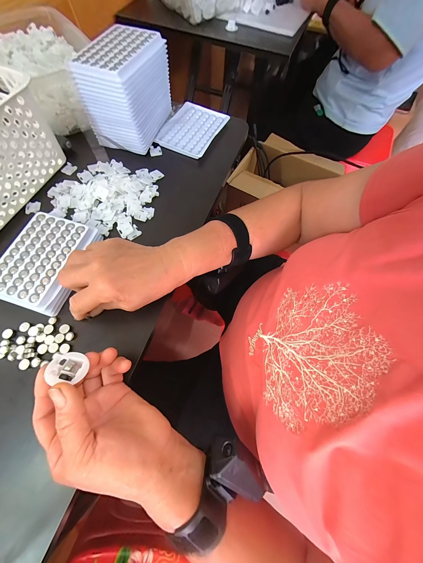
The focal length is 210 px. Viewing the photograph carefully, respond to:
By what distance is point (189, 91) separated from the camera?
2.421ft

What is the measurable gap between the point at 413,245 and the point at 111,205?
1.183 feet

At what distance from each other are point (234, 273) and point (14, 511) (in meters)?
0.353

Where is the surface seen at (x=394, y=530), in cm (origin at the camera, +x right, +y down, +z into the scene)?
(10.3, 14.1, 12.0)

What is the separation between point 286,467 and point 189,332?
2.718 feet

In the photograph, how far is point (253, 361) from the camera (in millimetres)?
263

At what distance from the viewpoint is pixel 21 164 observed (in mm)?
301

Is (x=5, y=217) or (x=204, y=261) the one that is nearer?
(x=204, y=261)

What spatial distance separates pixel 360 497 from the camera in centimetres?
13.5

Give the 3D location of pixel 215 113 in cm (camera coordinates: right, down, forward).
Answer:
(0.8, -33.4, 42.1)

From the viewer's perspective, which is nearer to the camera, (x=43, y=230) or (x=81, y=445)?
(x=81, y=445)

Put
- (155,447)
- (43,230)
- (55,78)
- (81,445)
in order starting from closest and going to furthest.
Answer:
(81,445) < (155,447) < (43,230) < (55,78)

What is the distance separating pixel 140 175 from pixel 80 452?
1.215ft

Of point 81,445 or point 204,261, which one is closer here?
point 81,445

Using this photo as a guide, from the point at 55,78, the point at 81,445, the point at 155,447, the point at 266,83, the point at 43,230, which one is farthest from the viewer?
the point at 266,83

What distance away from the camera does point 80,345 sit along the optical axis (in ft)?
0.879

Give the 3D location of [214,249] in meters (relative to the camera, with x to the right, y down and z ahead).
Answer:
(0.003, -0.040, 0.265)

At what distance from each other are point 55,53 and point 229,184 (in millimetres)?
421

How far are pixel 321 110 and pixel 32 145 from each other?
833 millimetres

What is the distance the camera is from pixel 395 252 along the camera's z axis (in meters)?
0.164

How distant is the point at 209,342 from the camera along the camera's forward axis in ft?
3.235

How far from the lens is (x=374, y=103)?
64.0 cm

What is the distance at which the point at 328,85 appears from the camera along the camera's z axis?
675mm
